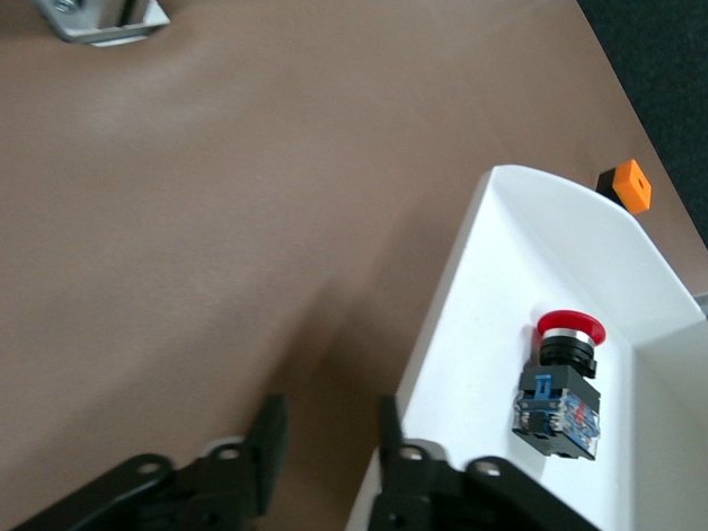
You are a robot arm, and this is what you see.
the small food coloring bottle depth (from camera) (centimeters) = Can't see any small food coloring bottle
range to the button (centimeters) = 23.7
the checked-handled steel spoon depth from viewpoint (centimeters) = Not in the image
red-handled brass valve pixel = Not visible
